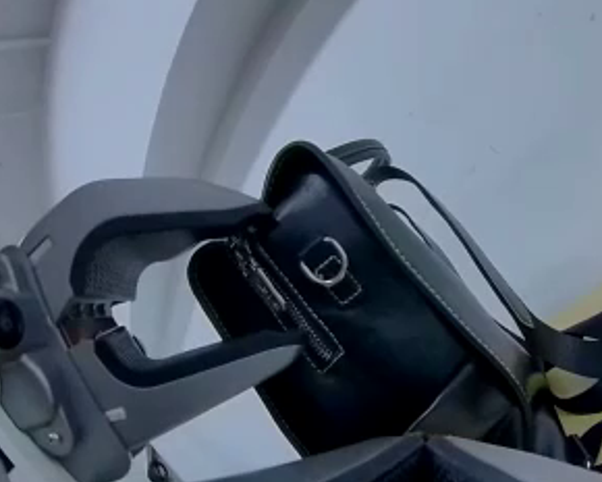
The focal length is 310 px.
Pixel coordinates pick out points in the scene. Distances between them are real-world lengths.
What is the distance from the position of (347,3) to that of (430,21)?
156 mm

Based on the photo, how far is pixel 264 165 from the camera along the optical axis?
69.8cm

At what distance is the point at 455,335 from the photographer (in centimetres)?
13.3

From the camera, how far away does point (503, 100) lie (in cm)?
34.7

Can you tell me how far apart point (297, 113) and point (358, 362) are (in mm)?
544

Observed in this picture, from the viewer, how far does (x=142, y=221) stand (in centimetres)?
14.5

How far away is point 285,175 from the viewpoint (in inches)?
7.13

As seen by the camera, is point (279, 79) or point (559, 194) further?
point (279, 79)

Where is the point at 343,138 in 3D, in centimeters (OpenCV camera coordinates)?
(6.6, -17.8, 54.4)

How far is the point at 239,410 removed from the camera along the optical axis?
1.20 m

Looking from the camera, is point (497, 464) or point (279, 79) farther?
point (279, 79)

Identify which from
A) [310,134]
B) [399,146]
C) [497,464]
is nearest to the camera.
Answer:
[497,464]

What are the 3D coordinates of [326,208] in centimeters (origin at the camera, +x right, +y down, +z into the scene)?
(1.3, -1.7, 16.7)

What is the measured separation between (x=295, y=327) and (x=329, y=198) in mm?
68

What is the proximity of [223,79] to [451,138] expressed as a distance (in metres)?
0.49

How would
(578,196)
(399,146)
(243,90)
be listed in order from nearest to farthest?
(578,196) → (399,146) → (243,90)

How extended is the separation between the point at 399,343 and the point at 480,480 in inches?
3.32

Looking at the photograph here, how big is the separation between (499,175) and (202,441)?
1893mm

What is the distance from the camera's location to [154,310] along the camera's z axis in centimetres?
136.2

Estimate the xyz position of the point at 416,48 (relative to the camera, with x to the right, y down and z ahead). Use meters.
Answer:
(0.146, -0.289, 0.416)

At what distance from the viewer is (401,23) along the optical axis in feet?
1.39

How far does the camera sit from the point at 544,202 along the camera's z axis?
335mm

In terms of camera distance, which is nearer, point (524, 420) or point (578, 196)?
point (524, 420)
